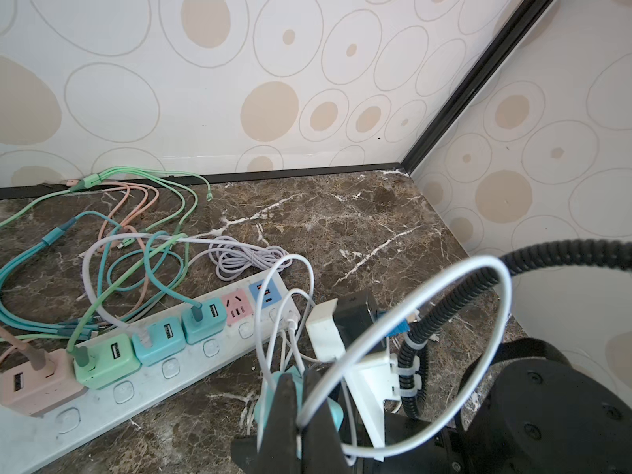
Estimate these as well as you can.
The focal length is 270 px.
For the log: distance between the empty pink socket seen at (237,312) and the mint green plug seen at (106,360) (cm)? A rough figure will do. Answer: 13 cm
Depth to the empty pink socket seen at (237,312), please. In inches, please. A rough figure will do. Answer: 12 in
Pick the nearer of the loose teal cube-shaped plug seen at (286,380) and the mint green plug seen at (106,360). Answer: The loose teal cube-shaped plug
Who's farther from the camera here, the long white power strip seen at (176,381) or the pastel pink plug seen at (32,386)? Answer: The long white power strip
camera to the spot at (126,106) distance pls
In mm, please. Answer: 338 mm
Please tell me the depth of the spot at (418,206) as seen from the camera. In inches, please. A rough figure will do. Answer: 25 in
